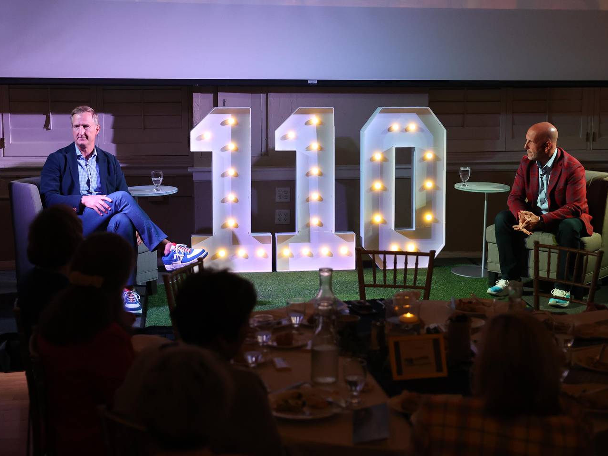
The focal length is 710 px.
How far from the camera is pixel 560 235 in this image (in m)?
4.72

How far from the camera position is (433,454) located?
1.51 metres

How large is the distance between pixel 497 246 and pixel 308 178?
1.43 metres

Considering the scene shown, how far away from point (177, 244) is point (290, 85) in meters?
1.56

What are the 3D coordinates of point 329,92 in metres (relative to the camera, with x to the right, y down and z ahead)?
(0.20, -1.07, 5.59)

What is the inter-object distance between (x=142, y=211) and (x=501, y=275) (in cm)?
258

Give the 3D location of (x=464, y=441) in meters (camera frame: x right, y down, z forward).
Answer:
(0.33, 0.45, 1.48)

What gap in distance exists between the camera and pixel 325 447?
162 cm

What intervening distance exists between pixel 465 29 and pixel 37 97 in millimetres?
3409

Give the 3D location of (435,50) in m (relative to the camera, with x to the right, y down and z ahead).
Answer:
(1.03, -1.40, 5.55)

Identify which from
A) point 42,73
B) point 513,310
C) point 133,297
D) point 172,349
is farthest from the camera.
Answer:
point 42,73

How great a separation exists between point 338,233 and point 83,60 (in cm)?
229

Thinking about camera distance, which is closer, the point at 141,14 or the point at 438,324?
the point at 438,324

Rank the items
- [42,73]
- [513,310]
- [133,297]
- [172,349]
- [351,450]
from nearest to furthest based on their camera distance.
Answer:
[172,349] < [351,450] < [513,310] < [133,297] < [42,73]

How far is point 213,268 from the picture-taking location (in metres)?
1.73

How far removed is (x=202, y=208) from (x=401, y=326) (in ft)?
11.8

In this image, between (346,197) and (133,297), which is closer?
(133,297)

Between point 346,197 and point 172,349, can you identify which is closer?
point 172,349

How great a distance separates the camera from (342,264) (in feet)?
17.3

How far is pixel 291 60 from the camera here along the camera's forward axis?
213 inches

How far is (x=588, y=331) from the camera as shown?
2.35 metres

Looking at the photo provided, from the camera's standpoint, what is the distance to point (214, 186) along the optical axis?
5.04 m

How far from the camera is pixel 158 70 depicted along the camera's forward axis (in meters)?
5.35
